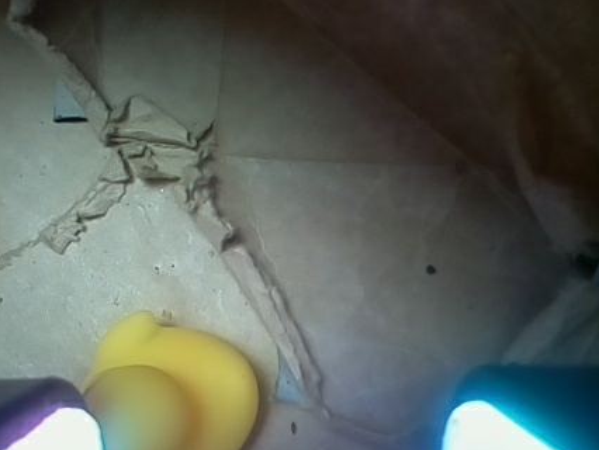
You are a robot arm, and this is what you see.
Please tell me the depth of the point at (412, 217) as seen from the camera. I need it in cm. It's about 10.1 cm away.
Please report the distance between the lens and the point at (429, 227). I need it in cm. 10.1 cm, roughly.
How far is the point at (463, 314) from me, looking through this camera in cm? Estimated at 9.6 cm.
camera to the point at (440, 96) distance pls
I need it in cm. 10.6 cm from the camera.
